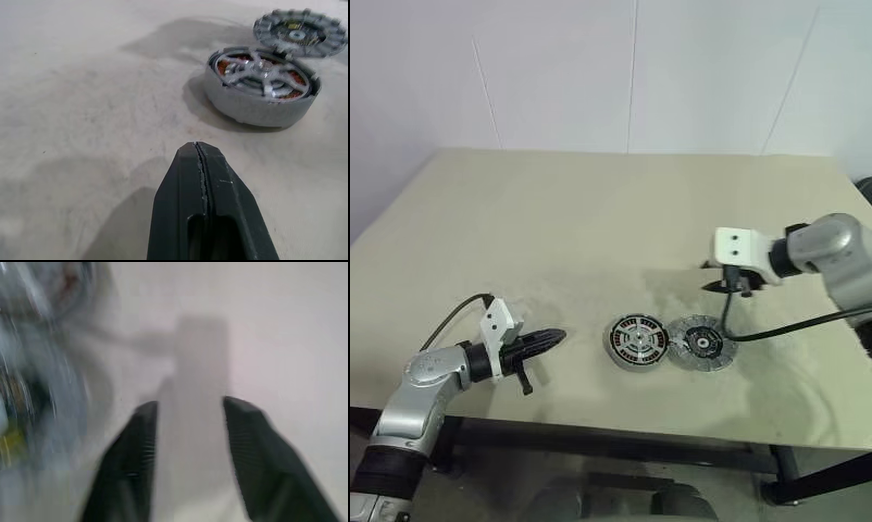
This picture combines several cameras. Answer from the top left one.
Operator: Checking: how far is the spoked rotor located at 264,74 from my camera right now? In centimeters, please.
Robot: Approximately 16.3 cm.
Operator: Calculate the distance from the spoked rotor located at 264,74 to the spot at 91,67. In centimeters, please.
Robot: Approximately 16.2 cm.
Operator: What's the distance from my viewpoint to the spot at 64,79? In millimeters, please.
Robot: Approximately 197 mm.
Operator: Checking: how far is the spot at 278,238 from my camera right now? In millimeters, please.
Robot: Approximately 110 mm.
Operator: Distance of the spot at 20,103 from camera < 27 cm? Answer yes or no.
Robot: Yes.
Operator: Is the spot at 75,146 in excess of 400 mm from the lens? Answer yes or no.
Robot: No.
